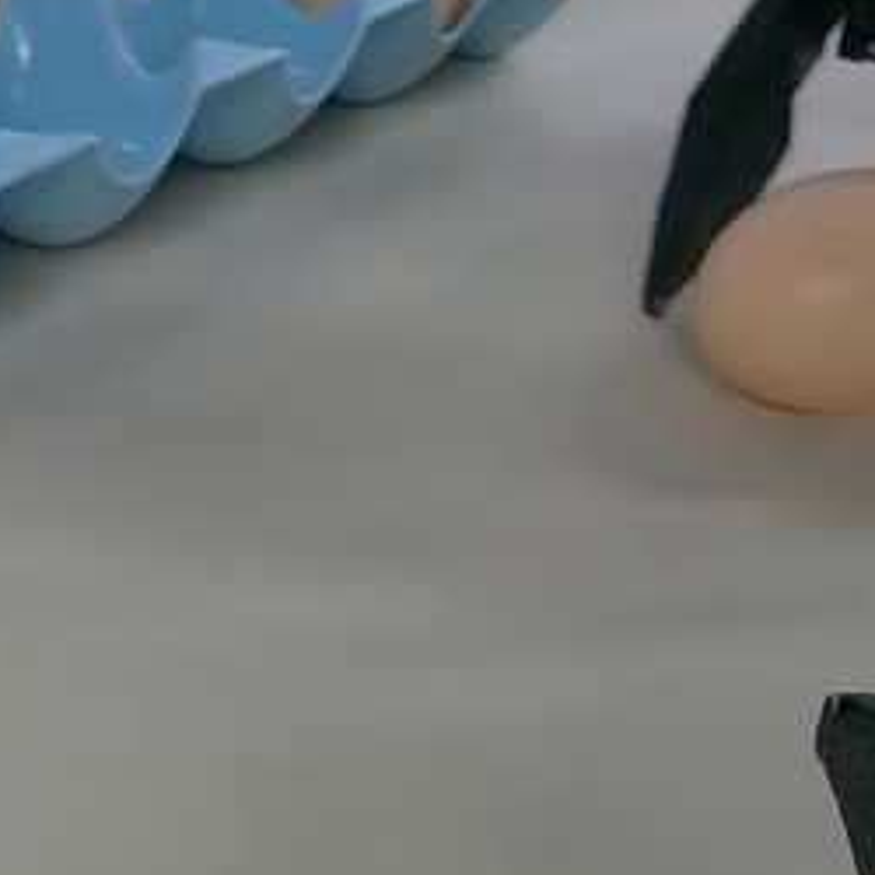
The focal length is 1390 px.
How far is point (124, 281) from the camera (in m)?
0.245
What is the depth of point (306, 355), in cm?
23.2
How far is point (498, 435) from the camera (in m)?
0.218
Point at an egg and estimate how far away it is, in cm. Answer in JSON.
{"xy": [848, 288], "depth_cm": 20.1}
